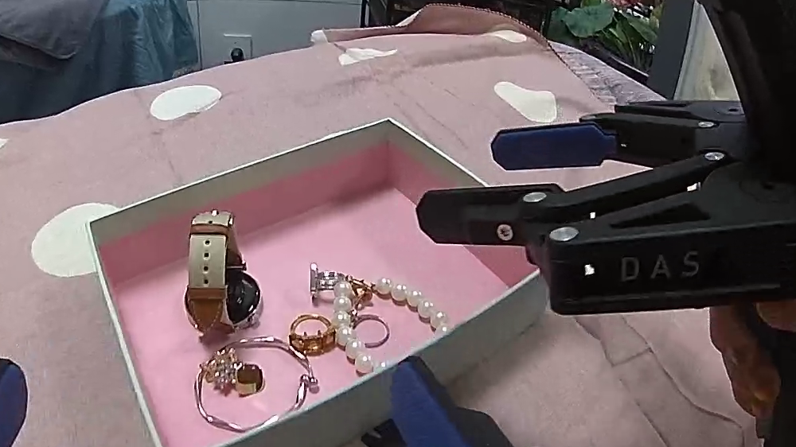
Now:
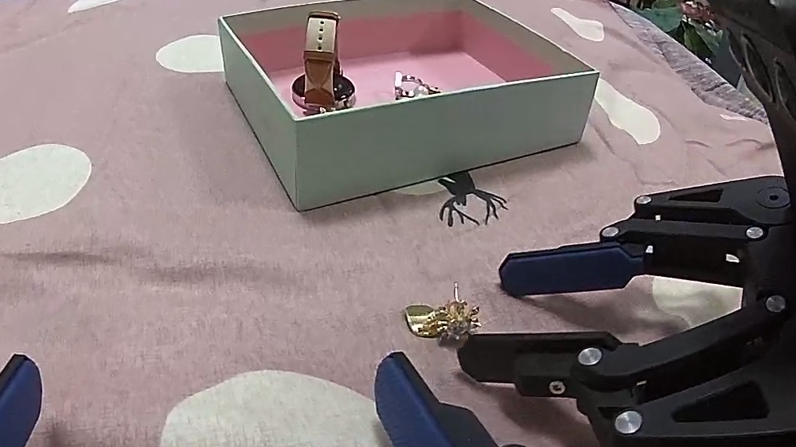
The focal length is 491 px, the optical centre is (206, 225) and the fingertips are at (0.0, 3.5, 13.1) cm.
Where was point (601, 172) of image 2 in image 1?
[564, 364]
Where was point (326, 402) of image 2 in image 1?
out of view
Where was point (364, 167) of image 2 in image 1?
out of view
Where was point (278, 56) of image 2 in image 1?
[168, 244]
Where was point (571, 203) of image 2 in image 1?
[525, 433]
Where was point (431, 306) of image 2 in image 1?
out of view
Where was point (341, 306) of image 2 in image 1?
out of view
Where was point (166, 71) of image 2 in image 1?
[43, 276]
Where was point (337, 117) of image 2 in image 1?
out of view
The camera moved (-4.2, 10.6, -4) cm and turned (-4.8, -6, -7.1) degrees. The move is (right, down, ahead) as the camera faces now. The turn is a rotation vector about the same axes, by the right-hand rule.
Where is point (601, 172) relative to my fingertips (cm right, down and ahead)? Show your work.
Match in image 1: (564, 364)
Lens distortion: too large to triangulate
Depth ≈ 21.3 cm
Right of the camera ≈ 22.7 cm
Down from the camera ≈ -3.0 cm
From the fingertips = (right, down, depth) - fingertips = (22.7, -3.0, 21.3) - (0.0, 3.5, 13.1) = (22.7, -6.5, 8.2) cm
Between the fingers? no
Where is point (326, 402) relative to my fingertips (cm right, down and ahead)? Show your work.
Match in image 1: out of view, so can't triangulate
Depth ≈ 13.1 cm
Right of the camera ≈ 3.5 cm
Down from the camera ≈ 5.1 cm
From the fingertips = (right, down, depth) - fingertips = (3.5, 5.1, 13.1) - (0.0, 3.5, 13.1) = (3.5, 1.6, 0.0) cm
Between the fingers? maybe
